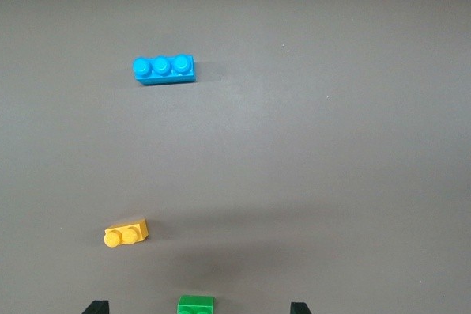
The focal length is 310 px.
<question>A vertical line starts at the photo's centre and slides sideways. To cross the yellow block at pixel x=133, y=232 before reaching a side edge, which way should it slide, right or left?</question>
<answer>left</answer>
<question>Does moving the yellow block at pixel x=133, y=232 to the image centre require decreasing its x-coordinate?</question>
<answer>no</answer>
